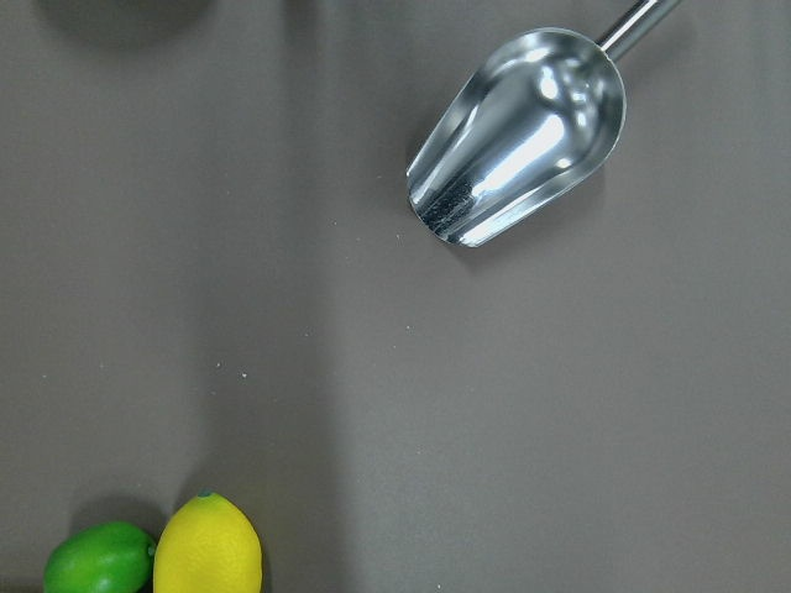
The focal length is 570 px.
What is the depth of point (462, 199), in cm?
37.2
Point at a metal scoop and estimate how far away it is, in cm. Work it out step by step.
Pixel: (534, 122)
Opposite edges: (494, 53), (602, 161)
Size in pixels = sqrt((602 - 494)^2 + (161 - 53)^2) = 153 px
Actual size ≈ 9.5 cm
Distance = focal length * actual size / size in pixels = 570 * 9.5 / 153 = 35.4 cm
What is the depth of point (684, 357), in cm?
38.7
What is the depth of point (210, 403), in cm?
39.6
